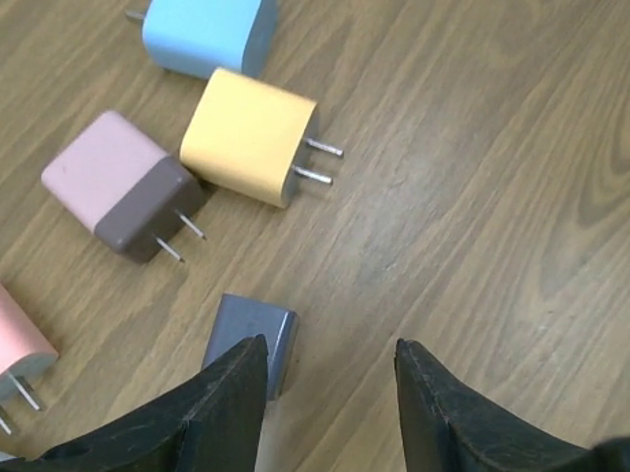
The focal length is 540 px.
Suppose a toy car drives from the blue plug straight to the photo's right side. Does it have to cross the middle of the photo?
(1) no (2) yes
2
Could the gripper sweep through the whole right half of the photo and hit the blue plug?
(1) yes (2) no
2
